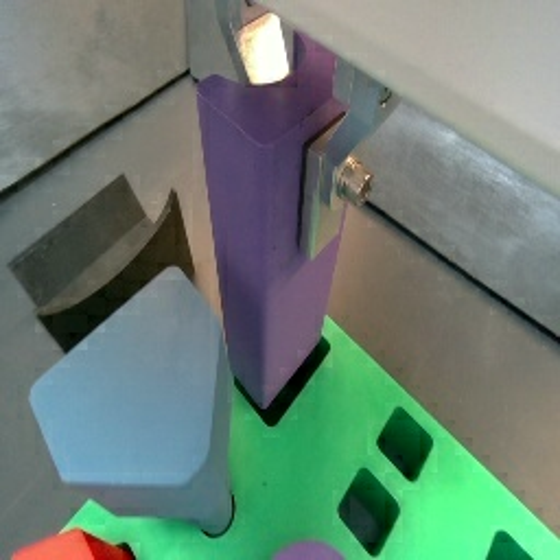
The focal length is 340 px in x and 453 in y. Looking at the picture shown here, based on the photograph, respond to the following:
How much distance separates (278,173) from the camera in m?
0.13

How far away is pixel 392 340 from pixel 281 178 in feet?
0.67

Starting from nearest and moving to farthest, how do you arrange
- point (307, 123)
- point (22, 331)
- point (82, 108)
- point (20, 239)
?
point (307, 123) < point (22, 331) < point (20, 239) < point (82, 108)

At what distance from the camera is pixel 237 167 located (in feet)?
0.45

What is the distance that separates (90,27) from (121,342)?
1.456 ft

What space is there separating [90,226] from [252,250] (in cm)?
24.7

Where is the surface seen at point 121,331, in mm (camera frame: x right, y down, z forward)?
(-57, 14, 129)

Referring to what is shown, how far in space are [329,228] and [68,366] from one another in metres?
0.12

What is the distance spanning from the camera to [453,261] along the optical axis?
32.8cm

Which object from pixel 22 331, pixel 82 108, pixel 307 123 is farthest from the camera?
pixel 82 108

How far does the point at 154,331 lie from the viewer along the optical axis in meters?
0.13

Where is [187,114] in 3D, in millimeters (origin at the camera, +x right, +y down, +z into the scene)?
(-117, -170, 462)

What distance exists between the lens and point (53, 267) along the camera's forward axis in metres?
0.32

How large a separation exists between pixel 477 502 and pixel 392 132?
0.885 ft

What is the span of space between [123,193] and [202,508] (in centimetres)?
28.5

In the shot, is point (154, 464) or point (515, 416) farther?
point (515, 416)

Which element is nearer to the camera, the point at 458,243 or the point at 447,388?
the point at 447,388

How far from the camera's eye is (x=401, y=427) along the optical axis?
22.7 centimetres

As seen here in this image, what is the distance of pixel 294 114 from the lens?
5.04 inches

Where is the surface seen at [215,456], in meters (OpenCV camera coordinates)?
(-0.020, 0.045, 0.119)

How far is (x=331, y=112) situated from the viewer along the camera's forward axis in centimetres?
13.6

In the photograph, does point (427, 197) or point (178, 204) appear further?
point (427, 197)

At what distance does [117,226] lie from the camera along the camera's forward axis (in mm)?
347
